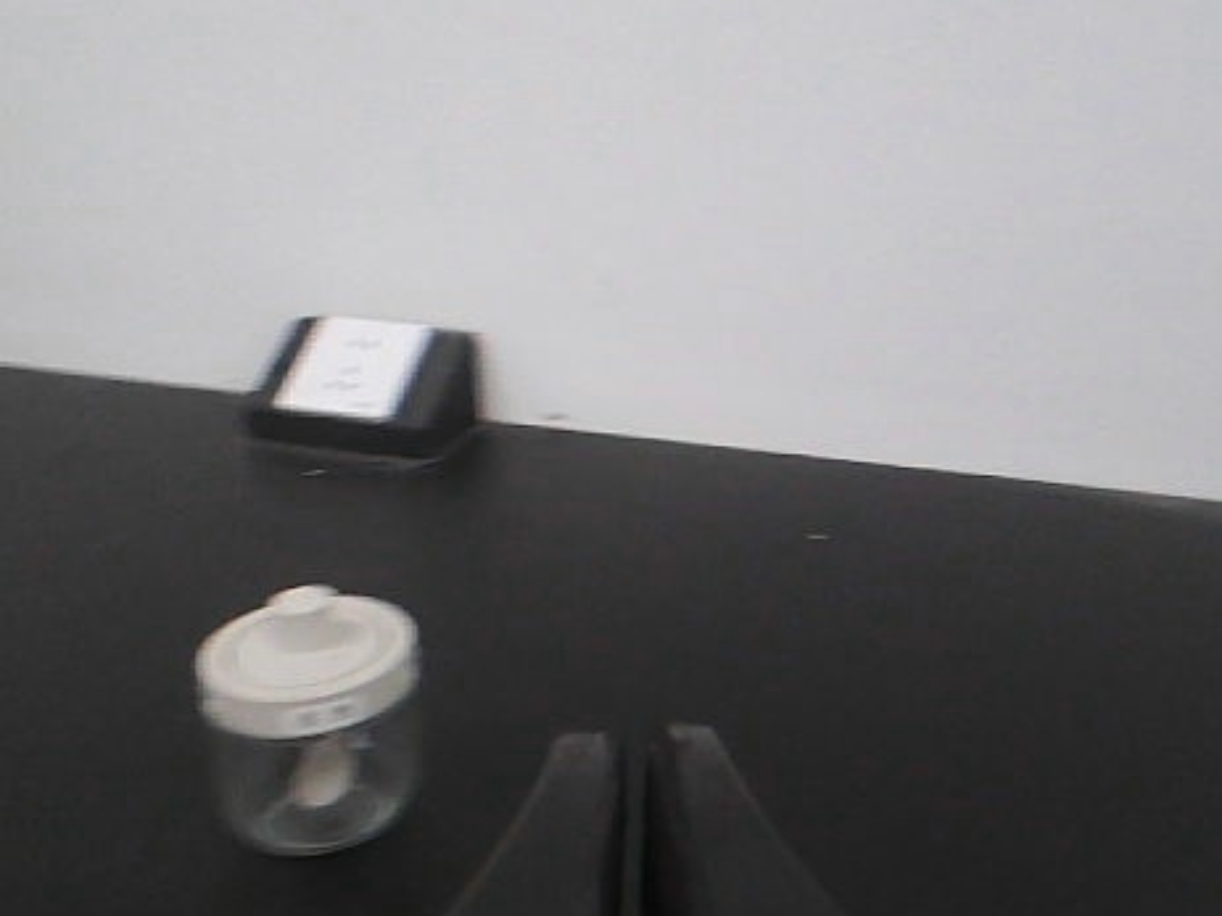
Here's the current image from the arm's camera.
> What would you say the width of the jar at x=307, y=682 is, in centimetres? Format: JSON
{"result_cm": 8}
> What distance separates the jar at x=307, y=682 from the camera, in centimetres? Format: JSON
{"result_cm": 49}
